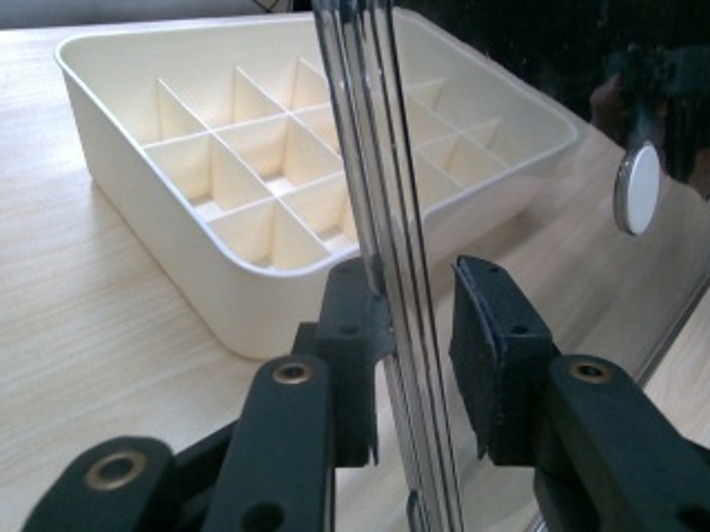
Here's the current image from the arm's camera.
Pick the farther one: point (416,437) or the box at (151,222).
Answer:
The box at (151,222)
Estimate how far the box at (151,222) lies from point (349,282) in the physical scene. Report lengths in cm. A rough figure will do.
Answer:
Roughly 18 centimetres
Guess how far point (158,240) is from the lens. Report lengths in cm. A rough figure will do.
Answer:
Roughly 25 centimetres
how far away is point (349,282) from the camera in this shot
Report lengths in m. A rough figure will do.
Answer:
Roughly 0.09 metres
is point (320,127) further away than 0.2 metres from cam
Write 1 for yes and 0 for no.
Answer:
1
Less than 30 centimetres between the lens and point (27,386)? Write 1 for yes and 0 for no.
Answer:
1
